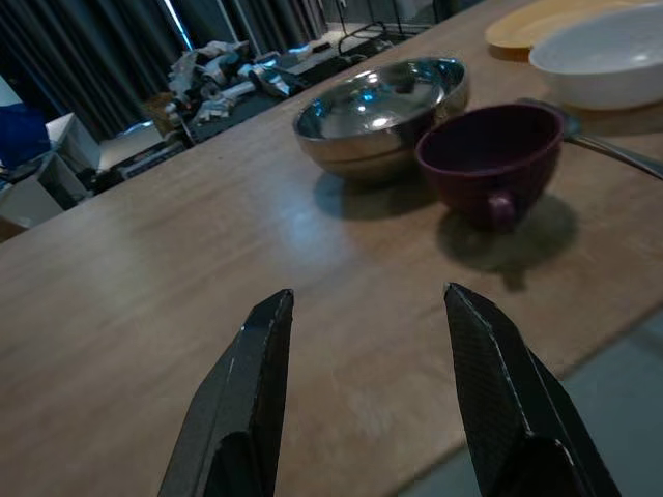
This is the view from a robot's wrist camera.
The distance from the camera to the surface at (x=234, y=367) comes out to 2.9 in.
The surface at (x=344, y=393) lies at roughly 9.2 in from the camera.
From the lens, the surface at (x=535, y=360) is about 3.0 in away.
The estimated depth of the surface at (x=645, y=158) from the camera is 11.9 in.
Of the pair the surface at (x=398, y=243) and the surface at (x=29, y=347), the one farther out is the surface at (x=29, y=347).
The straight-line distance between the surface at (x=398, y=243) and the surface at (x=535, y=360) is 9.7 in.
